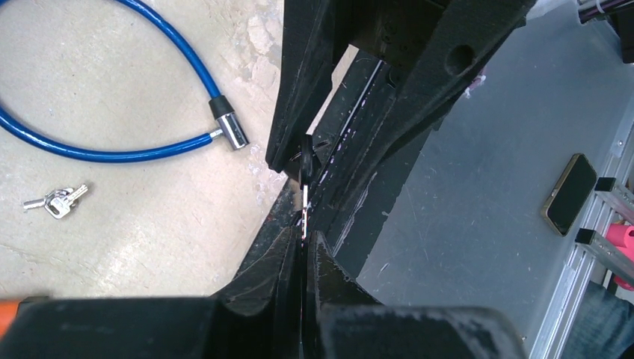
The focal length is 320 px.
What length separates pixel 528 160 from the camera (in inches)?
21.85

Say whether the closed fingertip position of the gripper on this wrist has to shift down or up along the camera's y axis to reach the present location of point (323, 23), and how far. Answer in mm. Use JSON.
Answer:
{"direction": "up", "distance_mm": 82}

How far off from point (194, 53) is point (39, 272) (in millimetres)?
265

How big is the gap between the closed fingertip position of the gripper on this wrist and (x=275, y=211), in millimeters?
252

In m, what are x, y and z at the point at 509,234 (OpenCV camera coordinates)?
(0.320, 0.091, 0.544)

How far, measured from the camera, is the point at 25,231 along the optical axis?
11.94 inches

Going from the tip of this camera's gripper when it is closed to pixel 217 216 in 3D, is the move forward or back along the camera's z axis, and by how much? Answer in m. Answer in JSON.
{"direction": "forward", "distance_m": 0.222}

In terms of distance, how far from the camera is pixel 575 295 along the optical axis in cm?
62.1

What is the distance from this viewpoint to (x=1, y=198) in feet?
0.970

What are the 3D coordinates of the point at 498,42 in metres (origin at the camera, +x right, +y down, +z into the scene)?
(0.053, -0.042, 0.096)

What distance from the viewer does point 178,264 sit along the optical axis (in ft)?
1.168

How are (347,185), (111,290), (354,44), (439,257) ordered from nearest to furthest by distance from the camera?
(347,185), (354,44), (111,290), (439,257)

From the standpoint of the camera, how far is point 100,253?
0.327 metres

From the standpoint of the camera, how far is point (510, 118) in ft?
1.753

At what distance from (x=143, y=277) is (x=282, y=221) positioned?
0.163m

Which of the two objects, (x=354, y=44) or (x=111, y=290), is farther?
(x=111, y=290)

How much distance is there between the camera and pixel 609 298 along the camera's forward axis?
73.4 cm

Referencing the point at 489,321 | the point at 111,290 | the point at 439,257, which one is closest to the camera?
the point at 489,321

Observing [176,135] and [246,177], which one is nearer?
[176,135]

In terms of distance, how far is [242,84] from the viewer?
14.73 inches

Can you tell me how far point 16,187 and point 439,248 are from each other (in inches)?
20.12

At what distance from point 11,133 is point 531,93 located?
0.707m

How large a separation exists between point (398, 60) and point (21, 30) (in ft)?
1.161

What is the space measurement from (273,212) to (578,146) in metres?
0.596

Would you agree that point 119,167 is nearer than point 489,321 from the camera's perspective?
No

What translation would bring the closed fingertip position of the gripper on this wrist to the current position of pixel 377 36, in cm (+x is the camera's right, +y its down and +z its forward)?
(3.4, -9.3, 0.4)

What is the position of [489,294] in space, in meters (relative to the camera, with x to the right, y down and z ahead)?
(0.279, 0.188, 0.531)
